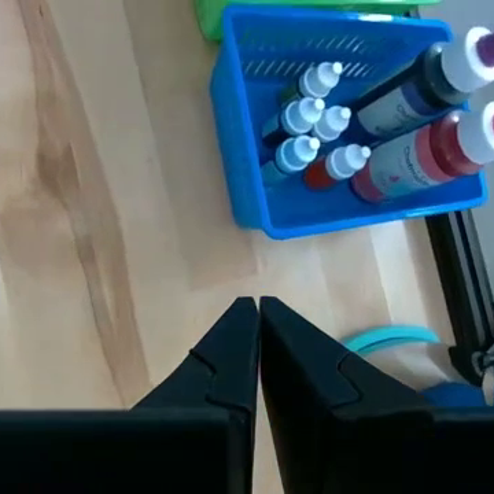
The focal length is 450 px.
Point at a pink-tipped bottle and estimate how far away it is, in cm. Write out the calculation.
Location: (441, 153)
Edges: (444, 118), (469, 173)
Size in pixels = √((469 - 444)² + (173 - 118)²) = 60 px
Real size ≈ 3.1 cm
Distance = focal length × real size / size in pixels = 450 × 3.1 / 60 = 23.2 cm
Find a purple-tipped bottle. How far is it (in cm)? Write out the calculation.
Location: (460, 66)
Edges: (433, 45), (469, 97)
Size in pixels = √((469 - 433)² + (97 - 45)²) = 63 px
Real size ≈ 3.2 cm
Distance = focal length × real size / size in pixels = 450 × 3.2 / 63 = 22.9 cm
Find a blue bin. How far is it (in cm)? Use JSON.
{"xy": [279, 39], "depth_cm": 23.7}
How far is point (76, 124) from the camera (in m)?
0.231
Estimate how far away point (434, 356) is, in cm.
28.1
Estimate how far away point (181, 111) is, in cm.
25.5
